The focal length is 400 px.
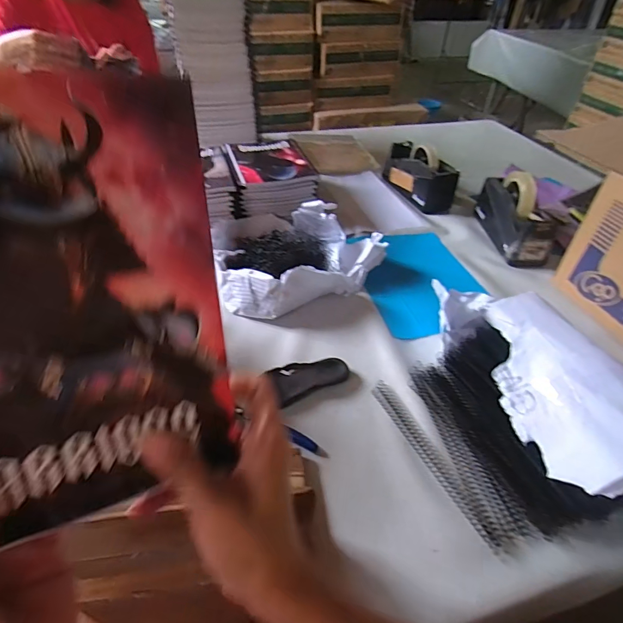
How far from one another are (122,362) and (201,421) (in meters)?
0.055

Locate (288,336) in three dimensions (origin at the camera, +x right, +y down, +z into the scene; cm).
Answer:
(-3.6, 3.8, 61.7)

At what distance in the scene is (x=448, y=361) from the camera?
55.9 cm

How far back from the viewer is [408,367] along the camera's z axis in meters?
0.559

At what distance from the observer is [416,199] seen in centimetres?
88.9

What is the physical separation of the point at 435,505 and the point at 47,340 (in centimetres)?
40.2

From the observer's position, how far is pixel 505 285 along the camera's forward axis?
27.95 inches

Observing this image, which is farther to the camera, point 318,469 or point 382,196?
point 382,196

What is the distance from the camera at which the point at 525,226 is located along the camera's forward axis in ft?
2.377

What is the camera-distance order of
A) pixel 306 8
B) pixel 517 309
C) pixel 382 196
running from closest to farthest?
pixel 517 309, pixel 382 196, pixel 306 8

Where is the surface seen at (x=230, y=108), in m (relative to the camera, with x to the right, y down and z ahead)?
(-0.189, -0.470, 0.931)

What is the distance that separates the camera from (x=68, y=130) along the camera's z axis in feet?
0.511

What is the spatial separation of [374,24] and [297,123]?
0.496 m

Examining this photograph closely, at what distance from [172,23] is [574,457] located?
1020mm

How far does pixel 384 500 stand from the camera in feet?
1.418

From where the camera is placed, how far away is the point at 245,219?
775 mm

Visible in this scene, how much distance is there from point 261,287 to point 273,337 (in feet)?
0.254

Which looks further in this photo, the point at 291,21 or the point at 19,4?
the point at 291,21

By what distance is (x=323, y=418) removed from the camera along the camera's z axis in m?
0.507

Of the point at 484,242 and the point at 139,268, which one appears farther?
the point at 484,242

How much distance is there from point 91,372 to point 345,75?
192.4 cm

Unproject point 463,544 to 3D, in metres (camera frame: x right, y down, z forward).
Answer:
(0.151, 0.232, 0.399)

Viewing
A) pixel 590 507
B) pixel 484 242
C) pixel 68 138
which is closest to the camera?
pixel 68 138
